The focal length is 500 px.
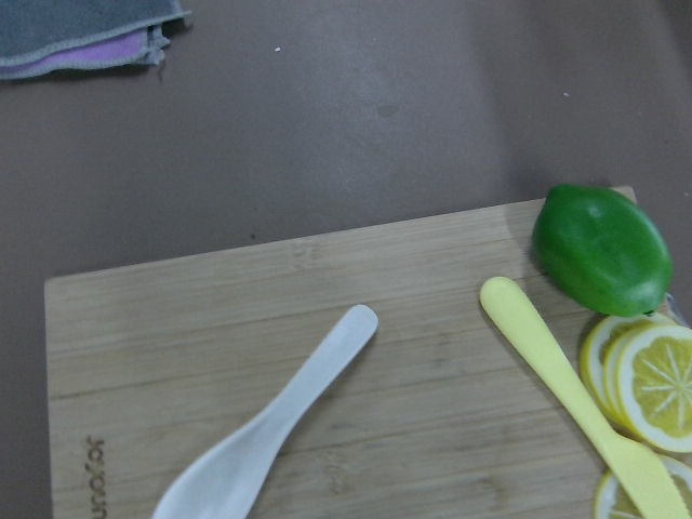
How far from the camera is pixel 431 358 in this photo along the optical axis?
0.260 metres

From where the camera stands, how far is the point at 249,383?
25.9cm

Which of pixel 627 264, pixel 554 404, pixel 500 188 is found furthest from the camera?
pixel 500 188

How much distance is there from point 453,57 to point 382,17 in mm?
53

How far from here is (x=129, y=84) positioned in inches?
12.39

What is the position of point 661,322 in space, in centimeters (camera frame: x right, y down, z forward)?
(15.8, 3.3, 25.1)

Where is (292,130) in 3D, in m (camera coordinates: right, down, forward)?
(-0.034, -0.078, 0.306)

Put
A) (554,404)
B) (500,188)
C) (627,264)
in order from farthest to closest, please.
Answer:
1. (500,188)
2. (554,404)
3. (627,264)

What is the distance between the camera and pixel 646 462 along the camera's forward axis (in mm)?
237

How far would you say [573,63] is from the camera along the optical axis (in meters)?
0.313

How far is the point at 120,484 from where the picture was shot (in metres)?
0.249

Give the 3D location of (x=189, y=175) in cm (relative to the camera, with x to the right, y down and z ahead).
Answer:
(-9.5, -5.0, 30.1)

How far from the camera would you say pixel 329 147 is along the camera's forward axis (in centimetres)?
30.3

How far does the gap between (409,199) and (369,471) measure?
151 millimetres

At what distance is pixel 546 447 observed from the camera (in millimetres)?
249

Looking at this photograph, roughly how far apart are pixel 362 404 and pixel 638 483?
13.5 cm

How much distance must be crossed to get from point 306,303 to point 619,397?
160mm

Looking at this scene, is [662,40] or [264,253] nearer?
[264,253]

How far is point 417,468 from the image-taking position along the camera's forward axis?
24.9 cm

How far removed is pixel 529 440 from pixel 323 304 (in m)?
0.124

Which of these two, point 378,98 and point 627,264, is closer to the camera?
point 627,264

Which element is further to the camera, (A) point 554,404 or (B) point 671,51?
(B) point 671,51

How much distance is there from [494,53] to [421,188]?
10.3 centimetres
